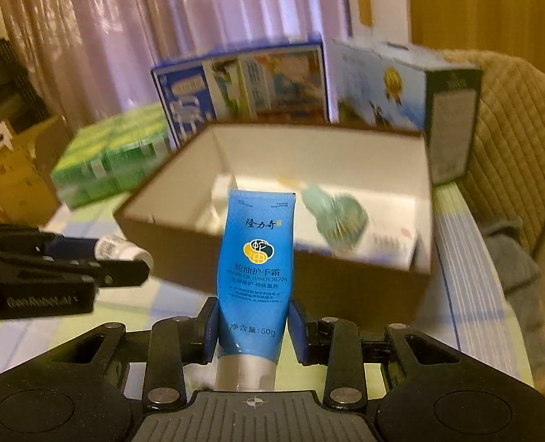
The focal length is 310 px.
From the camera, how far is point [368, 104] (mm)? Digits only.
494
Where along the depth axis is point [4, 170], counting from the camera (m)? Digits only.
0.927
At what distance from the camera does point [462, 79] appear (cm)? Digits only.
34.3
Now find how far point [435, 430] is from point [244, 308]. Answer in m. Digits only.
0.105
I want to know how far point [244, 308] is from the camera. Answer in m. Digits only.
0.138
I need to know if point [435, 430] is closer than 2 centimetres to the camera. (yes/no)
no
